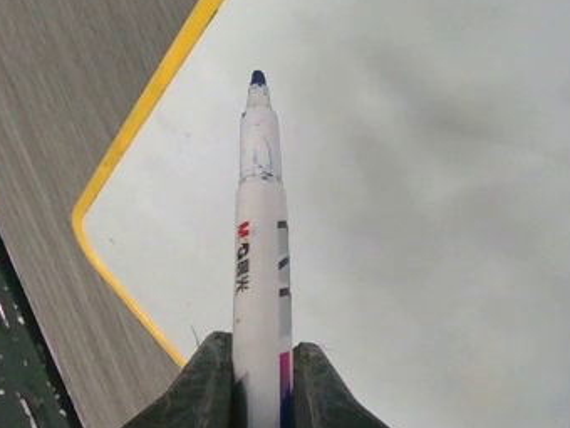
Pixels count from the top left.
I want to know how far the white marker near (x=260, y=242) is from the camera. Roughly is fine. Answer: roughly 13 cm
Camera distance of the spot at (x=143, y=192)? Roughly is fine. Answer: roughly 28 cm
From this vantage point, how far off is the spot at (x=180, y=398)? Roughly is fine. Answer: roughly 11 cm
